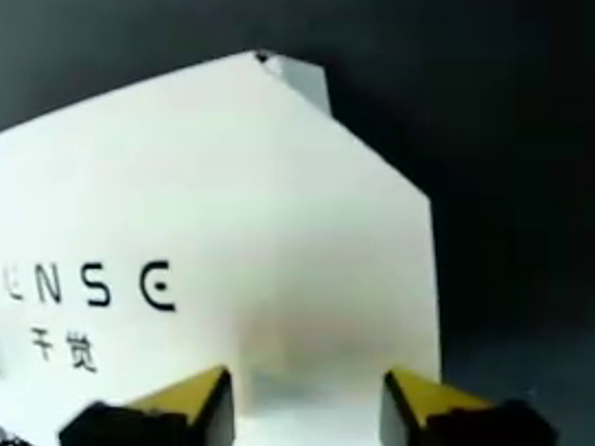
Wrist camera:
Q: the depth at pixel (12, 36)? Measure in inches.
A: Roughly 7.4 inches.
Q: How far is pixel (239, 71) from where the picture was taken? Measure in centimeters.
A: Its depth is about 10.9 centimeters.
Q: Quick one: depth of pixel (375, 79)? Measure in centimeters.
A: The camera is 13.6 centimeters from pixel (375, 79).
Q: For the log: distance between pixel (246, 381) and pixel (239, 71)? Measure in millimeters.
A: It's about 84 millimeters.
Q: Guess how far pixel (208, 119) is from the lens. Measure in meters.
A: Somewhere near 0.114 meters.
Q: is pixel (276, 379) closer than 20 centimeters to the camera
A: yep
